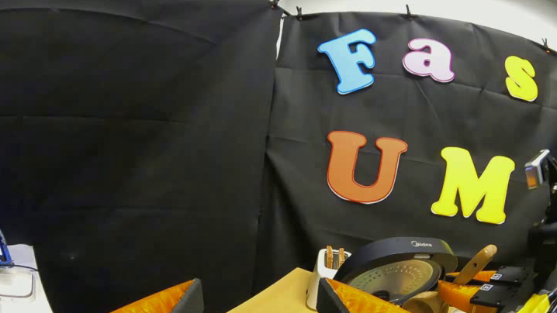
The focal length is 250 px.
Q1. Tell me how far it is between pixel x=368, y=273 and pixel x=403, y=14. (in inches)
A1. approx 46.3 inches

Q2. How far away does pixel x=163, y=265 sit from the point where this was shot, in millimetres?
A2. Close to 728 millimetres.

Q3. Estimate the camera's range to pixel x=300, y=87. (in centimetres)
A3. About 105.4 centimetres.

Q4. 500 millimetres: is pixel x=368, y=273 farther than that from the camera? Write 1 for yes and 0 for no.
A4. 0

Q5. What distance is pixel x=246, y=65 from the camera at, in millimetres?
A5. I'd say 940 millimetres.

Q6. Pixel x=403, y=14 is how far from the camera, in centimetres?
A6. Estimated at 85.5 centimetres.

